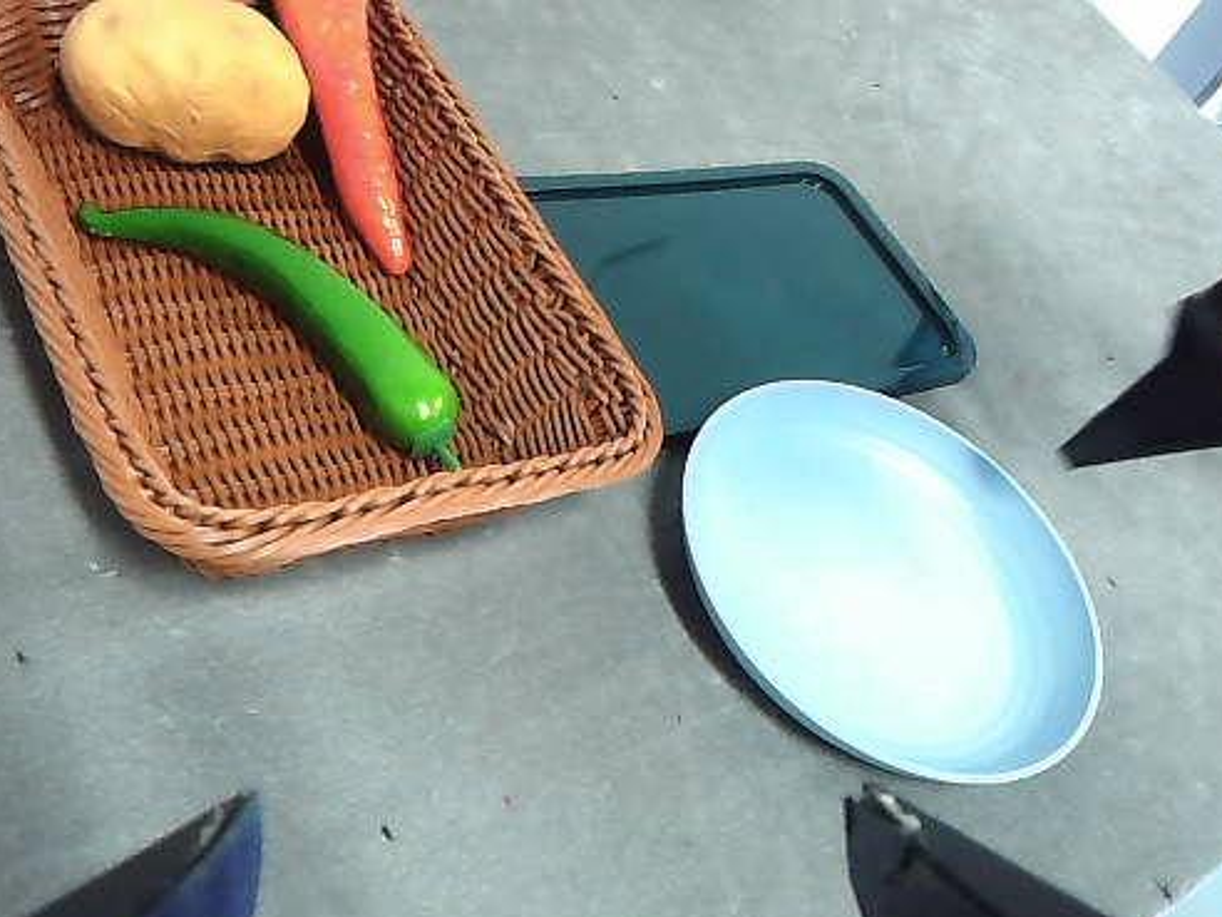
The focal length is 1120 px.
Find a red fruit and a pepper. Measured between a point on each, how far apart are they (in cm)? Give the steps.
Red fruit: at (356, 127), depth ≈ 46.4 cm
Pepper: at (281, 299), depth ≈ 42.6 cm
Gap across the image ≈ 8.3 cm
Depth gap = 46.4 - 42.6 = 3.8 cm
Distance = √(gap across the image² + depth gap²) = √(8.3² + 3.8²) = 9.1 cm
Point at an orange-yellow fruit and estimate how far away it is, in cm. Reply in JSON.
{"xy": [185, 78], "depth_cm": 42.7}
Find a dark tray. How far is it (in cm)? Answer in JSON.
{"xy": [741, 262], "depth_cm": 58.8}
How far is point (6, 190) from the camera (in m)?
0.361
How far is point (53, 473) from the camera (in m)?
0.384
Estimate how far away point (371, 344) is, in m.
0.408
